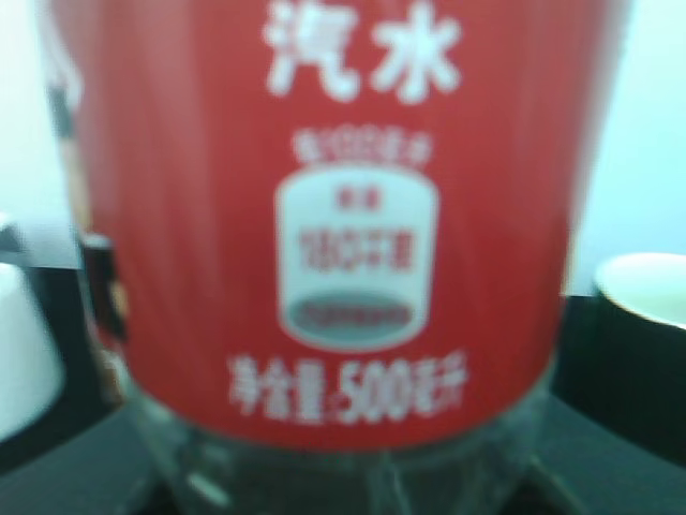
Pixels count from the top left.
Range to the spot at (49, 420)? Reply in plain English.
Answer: The distance between the lens and the spot at (49, 420) is 38.3 centimeters.
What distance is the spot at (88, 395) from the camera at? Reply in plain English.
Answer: Measured from the camera, the spot at (88, 395) is 40.3 centimeters away.
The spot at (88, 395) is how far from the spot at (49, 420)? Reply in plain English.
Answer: In the real scene, the spot at (49, 420) and the spot at (88, 395) are separated by 2.9 centimeters, point to point.
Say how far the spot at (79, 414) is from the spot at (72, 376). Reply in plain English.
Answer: The 3D distance between the spot at (79, 414) and the spot at (72, 376) comes to 5.0 centimeters.
